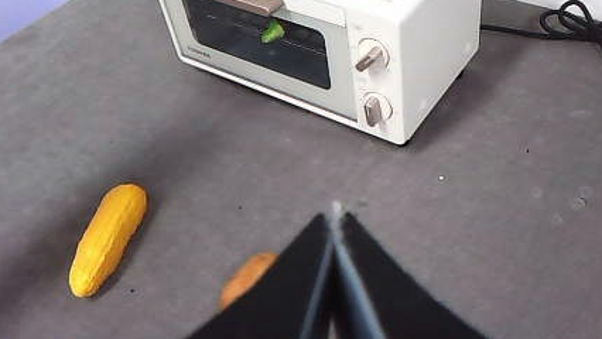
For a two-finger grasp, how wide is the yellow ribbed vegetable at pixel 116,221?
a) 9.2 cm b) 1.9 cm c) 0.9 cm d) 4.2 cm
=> d
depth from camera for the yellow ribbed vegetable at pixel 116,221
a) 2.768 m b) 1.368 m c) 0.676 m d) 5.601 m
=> c
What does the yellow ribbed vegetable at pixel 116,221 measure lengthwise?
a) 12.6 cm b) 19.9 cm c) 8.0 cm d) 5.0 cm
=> a
